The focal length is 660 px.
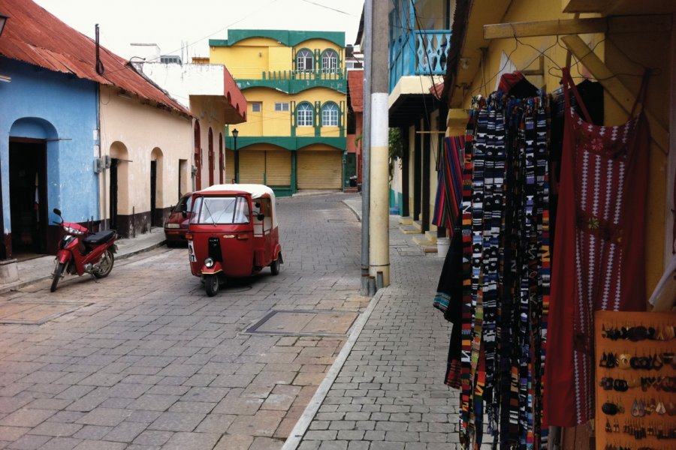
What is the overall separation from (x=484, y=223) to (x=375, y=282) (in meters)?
7.62

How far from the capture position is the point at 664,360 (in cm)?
291

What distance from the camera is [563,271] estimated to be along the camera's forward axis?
10.5 feet

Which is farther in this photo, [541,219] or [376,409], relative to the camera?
[376,409]

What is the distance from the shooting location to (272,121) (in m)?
45.9

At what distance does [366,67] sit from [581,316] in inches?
328

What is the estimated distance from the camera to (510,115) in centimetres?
346

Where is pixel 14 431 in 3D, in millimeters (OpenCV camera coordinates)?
(-2526, 1616, 5137)

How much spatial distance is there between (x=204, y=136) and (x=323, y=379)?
80.3 feet

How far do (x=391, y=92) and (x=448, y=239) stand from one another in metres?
4.96

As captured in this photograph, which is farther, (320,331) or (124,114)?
(124,114)

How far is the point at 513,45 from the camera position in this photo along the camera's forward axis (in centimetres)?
630

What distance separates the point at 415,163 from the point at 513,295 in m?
17.8

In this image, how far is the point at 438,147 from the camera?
52.2 feet

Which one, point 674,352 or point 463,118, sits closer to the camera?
point 674,352

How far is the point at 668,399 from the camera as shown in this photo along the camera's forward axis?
2.92m

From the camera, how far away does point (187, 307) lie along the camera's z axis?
33.0 feet

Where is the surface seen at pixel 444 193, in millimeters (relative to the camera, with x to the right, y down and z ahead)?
(797, -234, 4930)

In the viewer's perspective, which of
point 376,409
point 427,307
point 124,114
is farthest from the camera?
point 124,114

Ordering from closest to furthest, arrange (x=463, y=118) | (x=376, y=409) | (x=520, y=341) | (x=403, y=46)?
(x=520, y=341) → (x=376, y=409) → (x=463, y=118) → (x=403, y=46)

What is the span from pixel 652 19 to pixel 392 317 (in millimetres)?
6036

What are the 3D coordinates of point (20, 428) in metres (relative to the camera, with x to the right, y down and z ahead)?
(-2.51, 1.61, 5.20)

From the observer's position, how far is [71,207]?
15.9 meters
